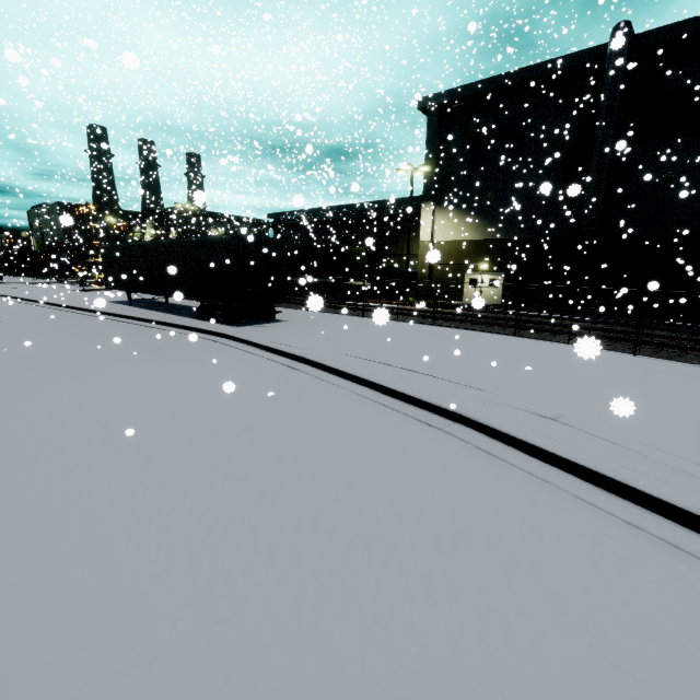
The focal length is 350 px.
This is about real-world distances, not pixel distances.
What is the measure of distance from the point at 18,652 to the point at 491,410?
6212mm

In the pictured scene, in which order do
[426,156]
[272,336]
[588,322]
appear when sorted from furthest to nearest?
[426,156] → [588,322] → [272,336]

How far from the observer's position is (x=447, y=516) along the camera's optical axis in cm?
384

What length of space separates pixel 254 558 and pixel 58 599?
1.52 metres

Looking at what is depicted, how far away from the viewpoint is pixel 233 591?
2.92m

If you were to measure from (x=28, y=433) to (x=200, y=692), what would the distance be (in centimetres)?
544

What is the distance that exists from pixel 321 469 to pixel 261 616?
2075mm

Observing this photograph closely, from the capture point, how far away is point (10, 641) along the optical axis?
8.20 ft

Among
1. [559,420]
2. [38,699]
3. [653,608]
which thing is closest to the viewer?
[38,699]

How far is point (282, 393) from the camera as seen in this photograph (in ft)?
25.0

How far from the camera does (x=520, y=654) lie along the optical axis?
8.13 ft

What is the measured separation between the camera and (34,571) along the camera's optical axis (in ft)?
10.1

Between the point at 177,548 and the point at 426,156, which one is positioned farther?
the point at 426,156

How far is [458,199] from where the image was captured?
27.9 metres

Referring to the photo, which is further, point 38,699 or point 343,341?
point 343,341

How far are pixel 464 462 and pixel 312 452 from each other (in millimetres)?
2184

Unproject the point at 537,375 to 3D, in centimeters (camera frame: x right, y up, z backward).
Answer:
(446, -61, -833)

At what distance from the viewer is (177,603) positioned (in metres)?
2.81

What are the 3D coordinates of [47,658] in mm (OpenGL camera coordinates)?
(-2062, -2107, -2387)

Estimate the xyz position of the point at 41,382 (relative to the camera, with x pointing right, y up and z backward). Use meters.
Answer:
(-7.15, -0.75, -8.09)

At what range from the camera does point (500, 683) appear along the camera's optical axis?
2303 mm

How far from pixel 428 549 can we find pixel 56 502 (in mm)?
4129
